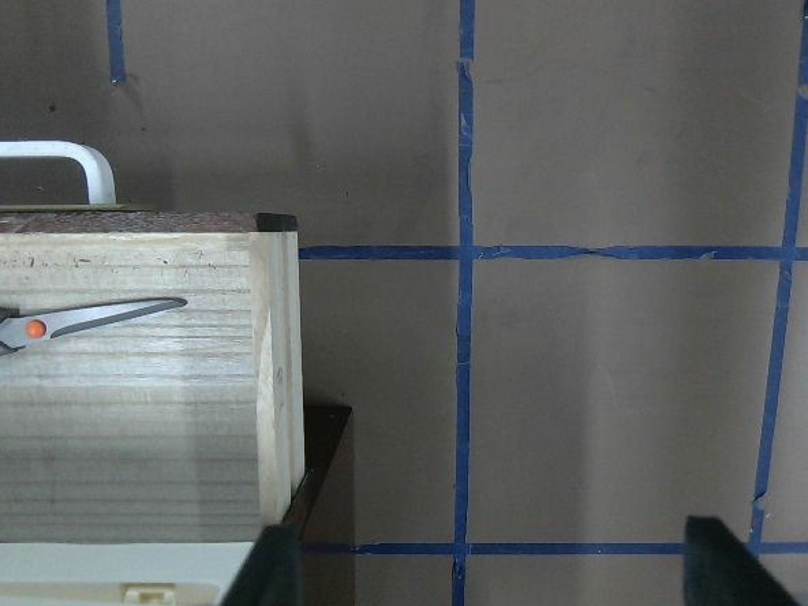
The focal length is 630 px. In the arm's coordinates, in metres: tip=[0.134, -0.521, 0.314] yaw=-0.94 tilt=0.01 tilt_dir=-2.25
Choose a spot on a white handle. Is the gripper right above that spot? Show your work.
White handle: at (98, 172)
Where the gripper would land: (455, 329)
Gap right in the picture ≈ -0.215 m
Gap up in the picture ≈ 0.115 m
Picture right, in the arm's axes = (cos(yaw), sin(yaw)) = (cos(-0.94), sin(-0.94)) = (0.590, -0.808)
Picture up, in the arm's axes = (-sin(yaw), cos(yaw)) = (0.808, 0.590)
Move = gap right × picture right + gap up × picture up = -0.215 × (0.590, -0.808) + 0.115 × (0.808, 0.590) = (-0.034, 0.242) m
Target = tip + move = (0.134, -0.521) + (-0.034, 0.242) = (0.100, -0.279) m
Length of the move = √((-0.034)² + 0.242²) = 0.244 m
Lined up (within 0.02 m)? 0.244 ≥ 0.02, so no
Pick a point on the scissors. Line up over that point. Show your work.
Scissors: at (19, 332)
Where the gripper would land: (455, 329)
Gap right in the picture ≈ -0.245 m
Gap up in the picture ≈ 0.024 m
Picture right, in the arm's axes = (cos(yaw), sin(yaw)) = (cos(-0.94), sin(-0.94)) = (0.590, -0.808)
Picture up, in the arm's axes = (-sin(yaw), cos(yaw)) = (0.808, 0.590)
Move = gap right × picture right + gap up × picture up = -0.245 × (0.590, -0.808) + 0.024 × (0.808, 0.590) = (-0.125, 0.212) m
Target = tip + move = (0.134, -0.521) + (-0.125, 0.212) = (0.009, -0.309) m
Length of the move = √((-0.125)² + 0.212²) = 0.246 m
Lined up to begin with (within 0.02 m)? 0.246 ≥ 0.02, so no
